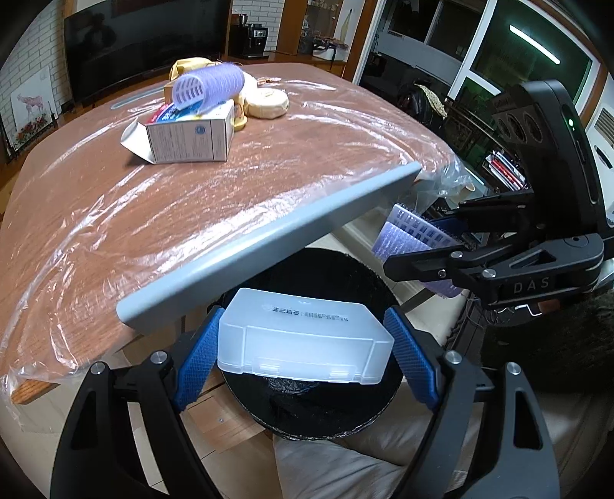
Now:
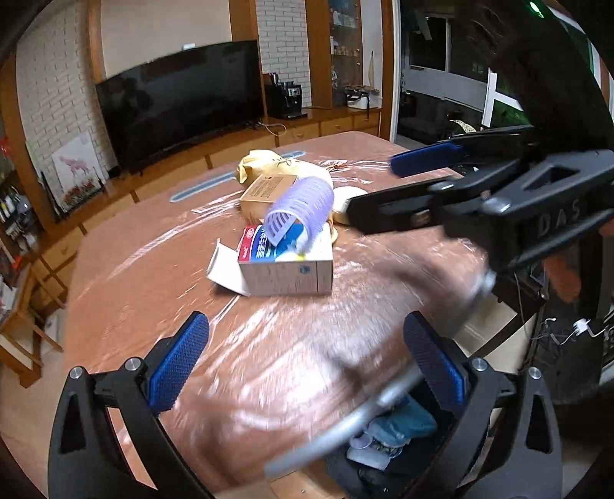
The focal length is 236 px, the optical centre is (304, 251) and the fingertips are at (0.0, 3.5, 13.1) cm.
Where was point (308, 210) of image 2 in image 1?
[211, 78]
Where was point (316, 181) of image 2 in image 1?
[229, 66]
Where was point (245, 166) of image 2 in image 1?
[178, 66]
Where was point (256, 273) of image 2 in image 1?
[160, 136]
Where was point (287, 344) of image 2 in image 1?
[174, 198]
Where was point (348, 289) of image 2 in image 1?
[244, 159]
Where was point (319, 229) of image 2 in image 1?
[220, 99]
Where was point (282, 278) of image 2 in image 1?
[181, 141]
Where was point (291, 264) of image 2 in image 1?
[188, 123]
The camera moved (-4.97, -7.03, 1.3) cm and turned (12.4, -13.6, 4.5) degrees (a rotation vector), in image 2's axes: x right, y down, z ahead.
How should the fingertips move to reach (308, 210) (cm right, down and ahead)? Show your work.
Match in image 1: (211, 78)
Lens distortion: too large to triangulate
Estimated depth ≈ 17.2 cm
Right of the camera = (x - centre x) * depth / focal length = (308 - 304) * 17.2 / 236 = 0.3 cm
Down from the camera = (y - centre y) * depth / focal length = (210 - 251) * 17.2 / 236 = -3.0 cm
Offset = (right, down, depth) - fingertips = (0.3, -3.0, 17.2) - (0.0, 3.5, 13.1) = (0.3, -6.5, 4.1) cm
Between the fingers? no
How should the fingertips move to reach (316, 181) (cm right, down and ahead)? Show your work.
Match in image 1: (229, 66)
Lens distortion: too large to triangulate
Estimated depth ≈ 20.0 cm
Right of the camera ≈ 1.0 cm
Down from the camera ≈ -6.1 cm
Offset = (right, down, depth) - fingertips = (1.0, -6.1, 20.0) - (0.0, 3.5, 13.1) = (1.0, -9.6, 6.9) cm
Between the fingers? no
